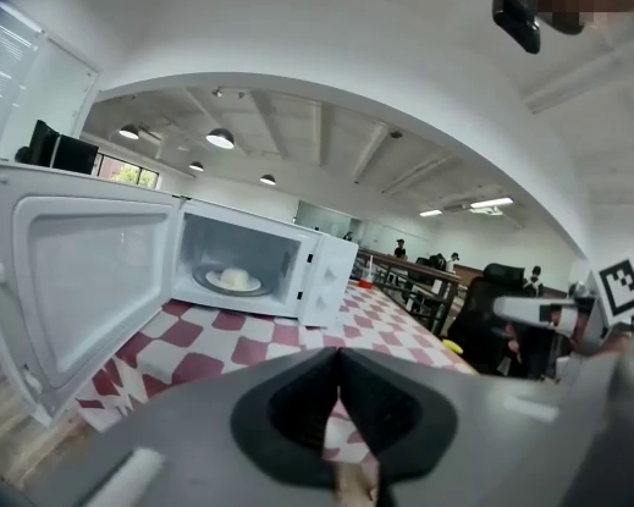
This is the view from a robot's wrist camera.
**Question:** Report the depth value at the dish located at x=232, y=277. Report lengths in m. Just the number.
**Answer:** 0.49

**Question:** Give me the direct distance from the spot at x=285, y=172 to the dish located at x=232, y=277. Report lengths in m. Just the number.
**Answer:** 5.16

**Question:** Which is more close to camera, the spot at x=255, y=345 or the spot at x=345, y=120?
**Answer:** spot at x=255, y=345

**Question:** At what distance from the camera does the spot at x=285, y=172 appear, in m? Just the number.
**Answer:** 5.02

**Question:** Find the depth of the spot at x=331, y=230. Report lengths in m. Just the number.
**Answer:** 5.21

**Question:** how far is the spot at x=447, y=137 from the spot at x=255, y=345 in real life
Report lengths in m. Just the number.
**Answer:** 2.02

